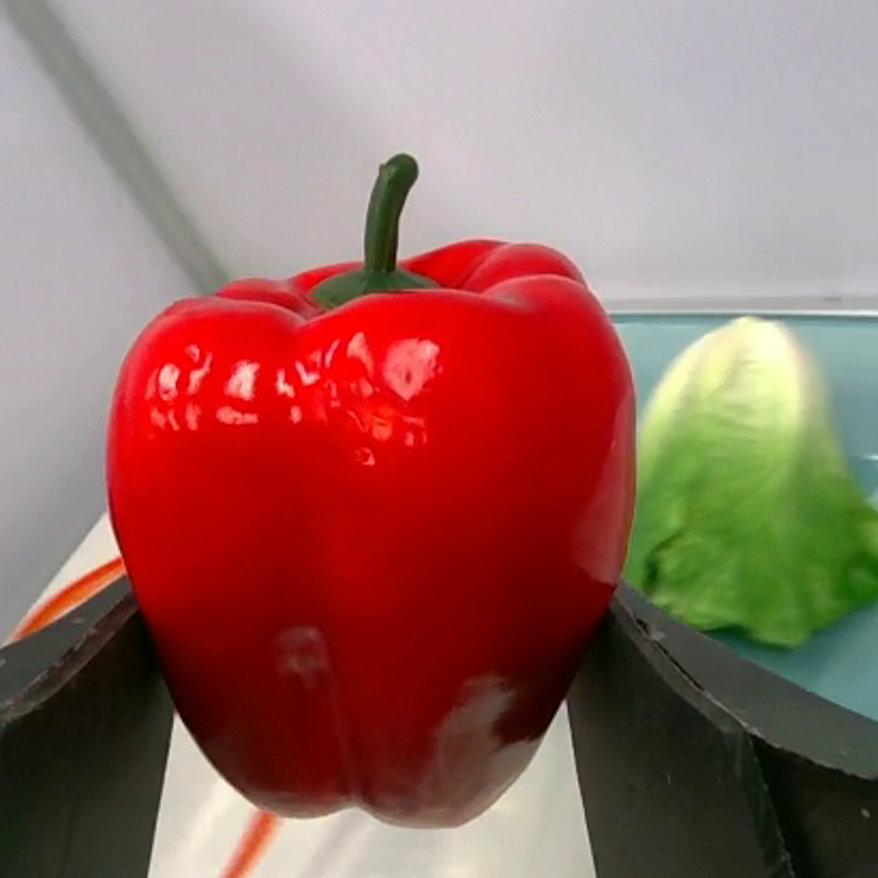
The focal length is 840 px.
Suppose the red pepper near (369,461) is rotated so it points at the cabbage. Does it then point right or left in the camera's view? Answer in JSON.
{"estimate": "right"}

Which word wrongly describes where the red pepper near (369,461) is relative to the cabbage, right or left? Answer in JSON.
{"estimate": "right"}

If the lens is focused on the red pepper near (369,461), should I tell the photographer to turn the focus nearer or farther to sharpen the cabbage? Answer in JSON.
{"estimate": "farther"}

